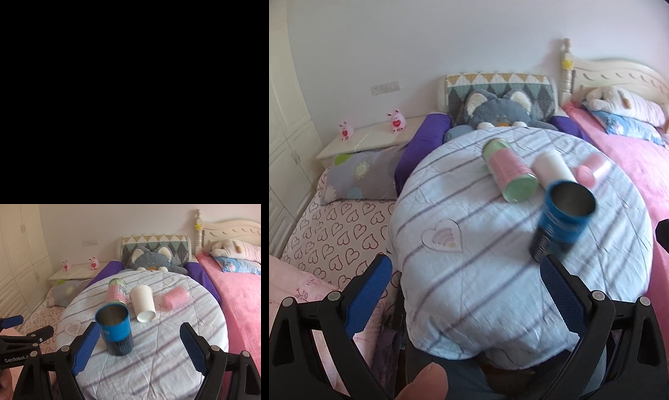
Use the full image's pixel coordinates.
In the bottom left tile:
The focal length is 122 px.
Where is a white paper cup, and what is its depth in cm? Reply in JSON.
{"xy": [143, 302], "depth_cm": 32.9}
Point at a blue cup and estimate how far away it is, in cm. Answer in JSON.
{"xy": [114, 331], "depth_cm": 20.4}
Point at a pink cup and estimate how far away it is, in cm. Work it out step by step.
Position in the image: (176, 299)
Opposite edges: (162, 306), (188, 292)
Size in the image = sqrt((188 - 162)^2 + (306 - 292)^2) = 30 px
Real size ≈ 9.0 cm
Distance = focal length * real size / size in the image = 122 * 9.0 / 30 = 36.6 cm
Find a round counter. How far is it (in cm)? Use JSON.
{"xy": [161, 363], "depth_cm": 22.4}
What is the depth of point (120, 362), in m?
0.24
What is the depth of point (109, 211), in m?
1.16
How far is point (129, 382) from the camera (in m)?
0.20
